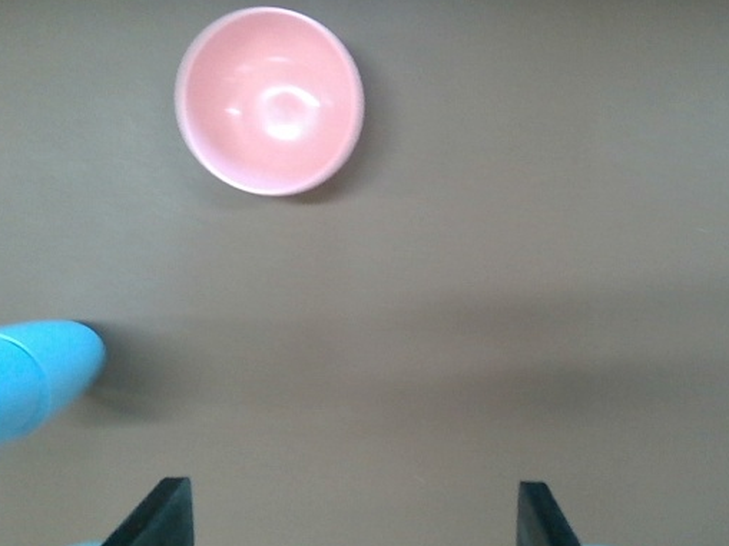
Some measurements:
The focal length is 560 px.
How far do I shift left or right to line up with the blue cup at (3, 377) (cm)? I'd say 24 cm left.
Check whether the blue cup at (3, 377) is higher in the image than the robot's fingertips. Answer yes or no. Yes.
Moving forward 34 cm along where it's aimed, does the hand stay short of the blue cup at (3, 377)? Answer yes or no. no
